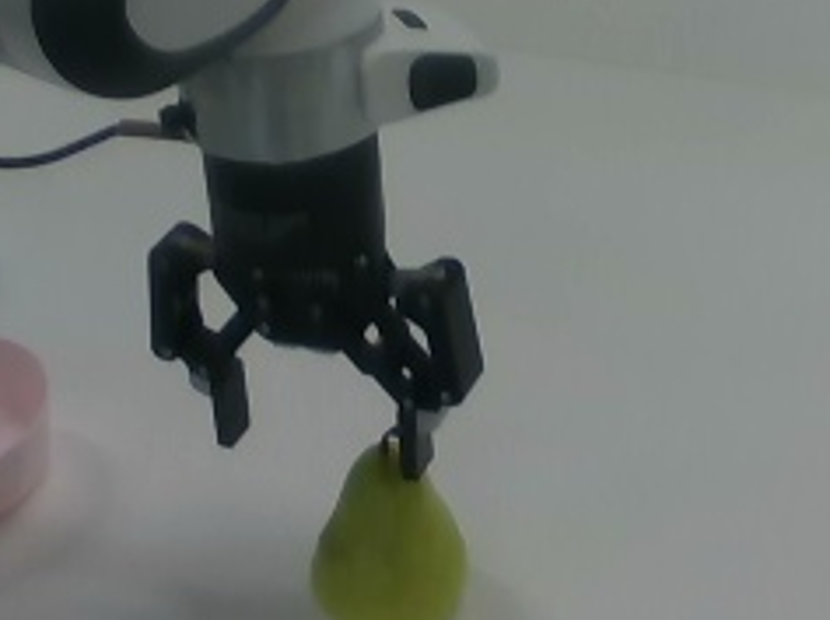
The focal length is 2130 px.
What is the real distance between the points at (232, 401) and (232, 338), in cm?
5.0
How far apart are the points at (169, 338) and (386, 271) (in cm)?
11.3
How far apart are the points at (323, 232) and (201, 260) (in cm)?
8.5
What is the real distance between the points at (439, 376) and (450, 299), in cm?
3.4
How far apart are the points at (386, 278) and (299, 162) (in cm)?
6.4
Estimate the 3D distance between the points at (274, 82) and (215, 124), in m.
0.03
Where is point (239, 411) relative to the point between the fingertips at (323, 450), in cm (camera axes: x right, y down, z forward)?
-3.9, -1.6, 1.4
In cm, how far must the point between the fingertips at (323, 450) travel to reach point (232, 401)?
4.7
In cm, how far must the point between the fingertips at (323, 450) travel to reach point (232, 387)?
5.0
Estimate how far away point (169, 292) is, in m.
0.94
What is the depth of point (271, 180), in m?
0.86
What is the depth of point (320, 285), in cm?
90.6
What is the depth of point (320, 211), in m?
0.87
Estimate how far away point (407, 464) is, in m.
0.93
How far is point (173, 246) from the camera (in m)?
0.93
